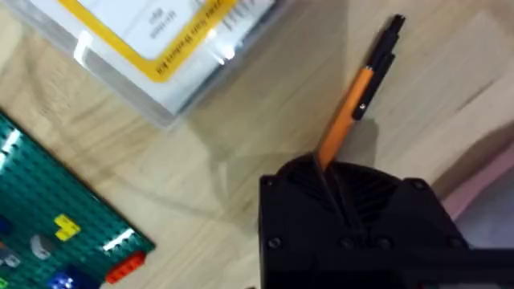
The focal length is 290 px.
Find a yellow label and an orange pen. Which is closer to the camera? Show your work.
Yellow label: at (159, 67), depth ~ 14.3 cm
Orange pen: at (365, 87), depth ~ 18.6 cm
Compare the depths: 14.3 < 18.6
Closer: yellow label
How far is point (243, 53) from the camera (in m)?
0.178
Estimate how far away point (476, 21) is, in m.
0.181
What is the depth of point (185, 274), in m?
0.239
